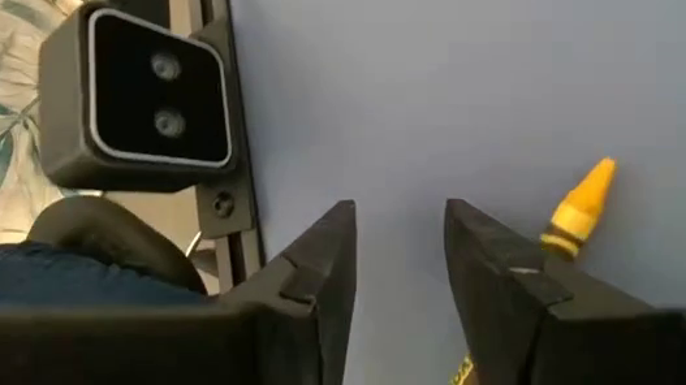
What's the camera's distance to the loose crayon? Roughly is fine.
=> Around 4 inches
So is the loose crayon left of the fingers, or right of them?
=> Right
